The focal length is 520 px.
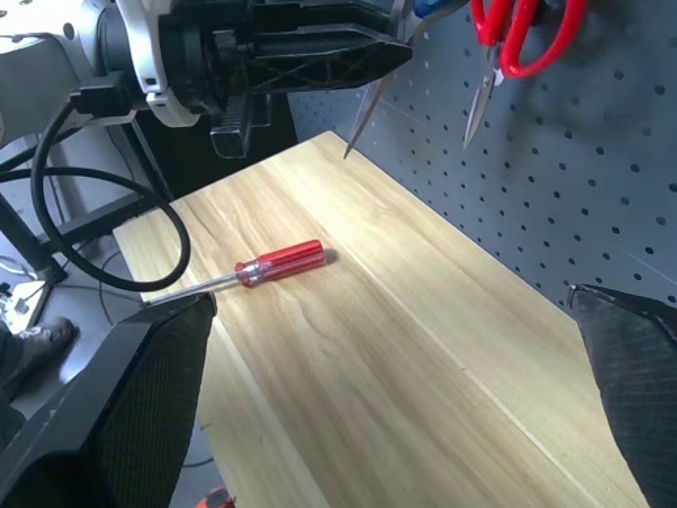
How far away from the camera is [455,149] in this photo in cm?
43.9

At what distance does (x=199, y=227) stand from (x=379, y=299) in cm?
22.9

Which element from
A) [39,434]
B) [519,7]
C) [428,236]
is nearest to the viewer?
[39,434]

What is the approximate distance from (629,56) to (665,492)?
25.1cm

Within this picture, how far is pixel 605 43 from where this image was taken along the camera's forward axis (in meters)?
0.266

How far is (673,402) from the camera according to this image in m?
0.070

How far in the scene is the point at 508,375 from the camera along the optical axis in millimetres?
378

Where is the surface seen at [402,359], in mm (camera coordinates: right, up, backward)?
(50, -83, -403)

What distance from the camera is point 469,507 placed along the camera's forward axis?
0.319 meters

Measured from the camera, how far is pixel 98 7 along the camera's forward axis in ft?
0.759

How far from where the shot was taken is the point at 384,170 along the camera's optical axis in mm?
582

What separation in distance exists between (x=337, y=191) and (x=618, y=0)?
35.4cm

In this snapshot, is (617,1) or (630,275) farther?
(630,275)

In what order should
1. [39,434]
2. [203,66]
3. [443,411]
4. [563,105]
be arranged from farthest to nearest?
[443,411] > [563,105] > [203,66] > [39,434]

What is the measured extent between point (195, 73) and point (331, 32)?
62 millimetres

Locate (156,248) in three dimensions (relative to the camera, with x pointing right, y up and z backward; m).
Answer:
(-0.194, 0.006, -0.552)

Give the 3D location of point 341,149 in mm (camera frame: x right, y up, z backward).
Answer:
(3, 126, -630)

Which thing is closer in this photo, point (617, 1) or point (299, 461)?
point (617, 1)

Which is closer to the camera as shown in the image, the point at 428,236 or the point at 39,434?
the point at 39,434

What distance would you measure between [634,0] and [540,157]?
121mm

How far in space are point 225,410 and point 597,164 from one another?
312 millimetres

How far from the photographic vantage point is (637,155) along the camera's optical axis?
282 mm

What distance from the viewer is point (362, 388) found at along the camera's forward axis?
0.391 m
